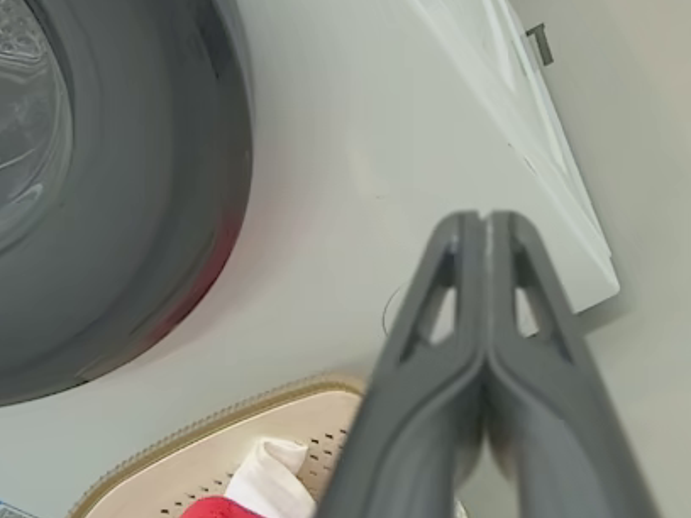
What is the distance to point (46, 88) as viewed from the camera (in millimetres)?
498

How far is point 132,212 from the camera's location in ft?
1.59

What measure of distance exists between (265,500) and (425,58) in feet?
1.03

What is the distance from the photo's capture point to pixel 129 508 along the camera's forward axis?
2.050ft

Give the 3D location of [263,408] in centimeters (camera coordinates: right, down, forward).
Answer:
(-5.4, 10.1, 57.0)

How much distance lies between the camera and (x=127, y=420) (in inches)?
25.74

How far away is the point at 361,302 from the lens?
1.909 feet

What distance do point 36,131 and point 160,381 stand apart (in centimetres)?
20.4

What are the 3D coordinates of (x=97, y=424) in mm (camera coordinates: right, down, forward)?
(-185, 125, 656)

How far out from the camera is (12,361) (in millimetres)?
551

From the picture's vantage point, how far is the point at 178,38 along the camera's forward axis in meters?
0.41

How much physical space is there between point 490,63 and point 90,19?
9.98 inches

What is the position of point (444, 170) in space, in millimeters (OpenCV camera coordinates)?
(61, -55, 509)

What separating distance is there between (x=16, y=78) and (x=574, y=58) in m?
0.59

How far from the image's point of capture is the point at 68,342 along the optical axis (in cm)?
53.4

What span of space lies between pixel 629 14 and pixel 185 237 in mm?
606

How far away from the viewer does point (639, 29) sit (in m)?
0.84
